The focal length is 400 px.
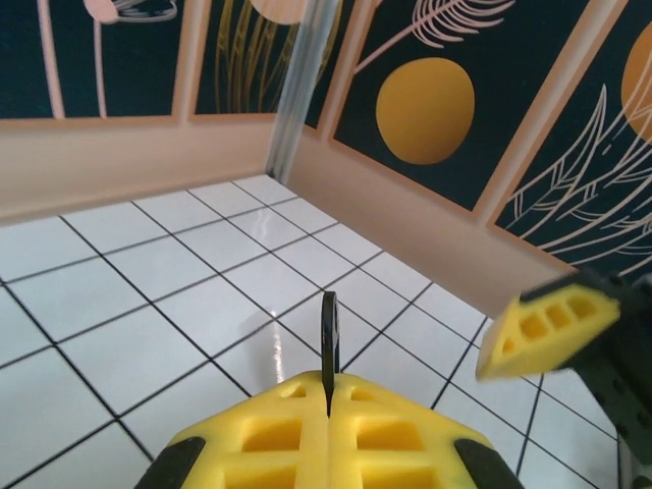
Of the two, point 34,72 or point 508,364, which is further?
point 34,72

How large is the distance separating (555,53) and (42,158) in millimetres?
708

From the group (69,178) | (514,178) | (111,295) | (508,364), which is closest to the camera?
(508,364)

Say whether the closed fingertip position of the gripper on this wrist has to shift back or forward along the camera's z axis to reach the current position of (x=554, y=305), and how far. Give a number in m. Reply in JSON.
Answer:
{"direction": "forward", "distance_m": 0.082}

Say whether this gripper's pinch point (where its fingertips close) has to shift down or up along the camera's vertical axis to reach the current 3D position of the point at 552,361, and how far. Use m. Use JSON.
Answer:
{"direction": "down", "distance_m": 0.020}

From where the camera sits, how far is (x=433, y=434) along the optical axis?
65mm

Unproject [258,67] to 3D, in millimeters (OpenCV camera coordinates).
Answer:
(-118, -320, 717)

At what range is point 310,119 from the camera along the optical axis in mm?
828

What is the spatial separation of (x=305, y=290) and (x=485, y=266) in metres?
0.34

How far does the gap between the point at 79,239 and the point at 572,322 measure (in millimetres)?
519

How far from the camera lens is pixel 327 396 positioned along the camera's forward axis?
3.12 inches

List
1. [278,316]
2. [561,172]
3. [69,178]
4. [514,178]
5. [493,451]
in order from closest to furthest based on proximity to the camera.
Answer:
[493,451] → [278,316] → [69,178] → [561,172] → [514,178]

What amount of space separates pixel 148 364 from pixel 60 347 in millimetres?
78

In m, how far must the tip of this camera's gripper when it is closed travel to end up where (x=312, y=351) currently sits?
0.38

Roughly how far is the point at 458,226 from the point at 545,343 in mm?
564

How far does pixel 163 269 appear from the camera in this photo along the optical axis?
495 millimetres

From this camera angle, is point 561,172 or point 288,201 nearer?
point 561,172

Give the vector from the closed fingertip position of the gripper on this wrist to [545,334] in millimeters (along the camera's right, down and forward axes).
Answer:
(94, 4, 78)

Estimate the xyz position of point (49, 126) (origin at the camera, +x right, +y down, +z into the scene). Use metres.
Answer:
(-0.341, -0.149, 0.495)

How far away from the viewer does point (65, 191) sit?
55.2 centimetres

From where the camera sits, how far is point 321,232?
69.4cm

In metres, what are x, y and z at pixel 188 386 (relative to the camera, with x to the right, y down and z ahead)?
(-0.126, 0.130, 0.374)

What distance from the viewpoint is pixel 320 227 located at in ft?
2.33

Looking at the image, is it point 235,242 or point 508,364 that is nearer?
point 508,364

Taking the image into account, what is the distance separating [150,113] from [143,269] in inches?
10.01

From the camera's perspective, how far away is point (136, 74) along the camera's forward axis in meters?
0.55

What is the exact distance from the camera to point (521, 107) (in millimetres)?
608
